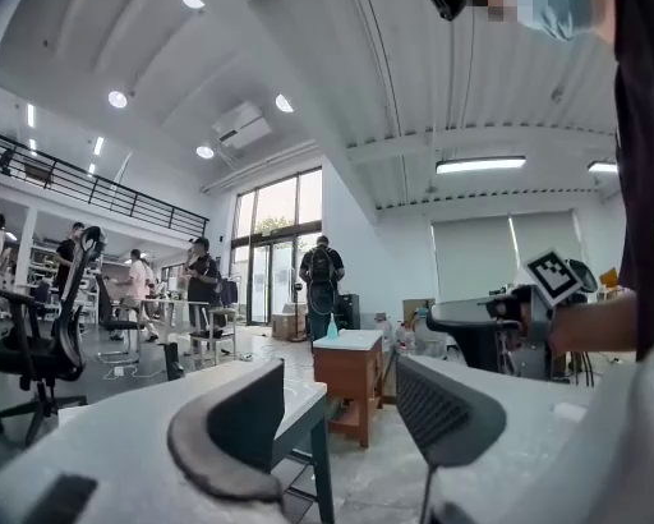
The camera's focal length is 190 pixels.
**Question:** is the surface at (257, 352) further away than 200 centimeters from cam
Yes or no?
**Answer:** yes

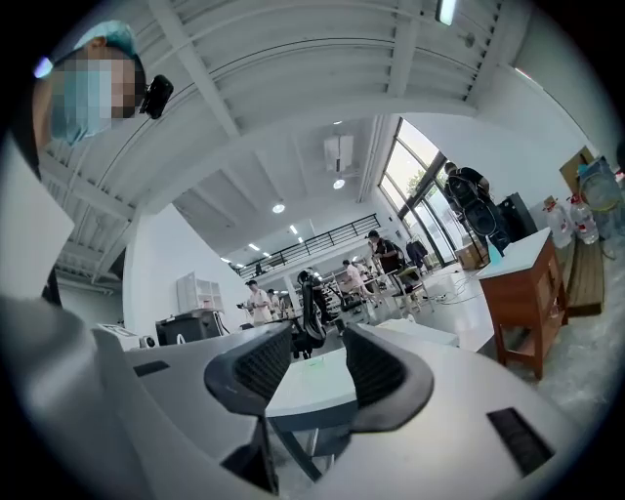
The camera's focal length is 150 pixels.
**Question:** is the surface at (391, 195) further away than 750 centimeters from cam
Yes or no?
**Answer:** no

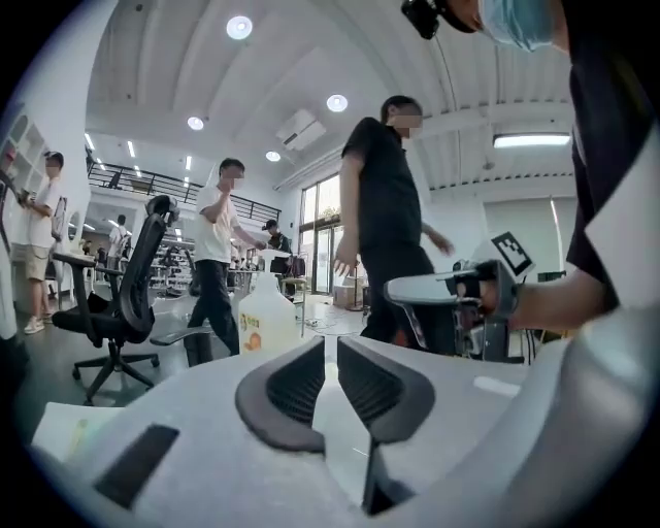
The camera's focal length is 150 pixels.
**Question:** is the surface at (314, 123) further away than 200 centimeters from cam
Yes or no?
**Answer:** yes

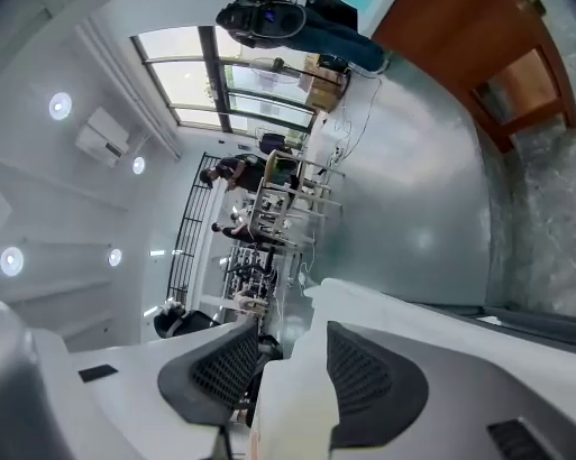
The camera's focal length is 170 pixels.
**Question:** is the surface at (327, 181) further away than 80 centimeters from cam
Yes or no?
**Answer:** yes

